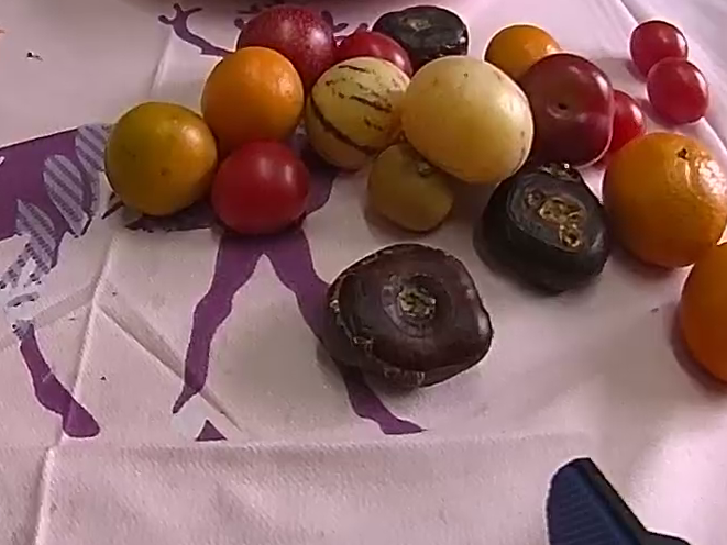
Do you know how wide the dark fruit at pixel <409, 322> is? (Unit: cm)
about 4.3 cm
Before the grasp: does the tomato at pixel <263, 178> fit within a 7.4 cm grip aperture?
yes
Does the tomato at pixel <263, 178> or the dark fruit at pixel <409, 322> sit farther from the camera?
the tomato
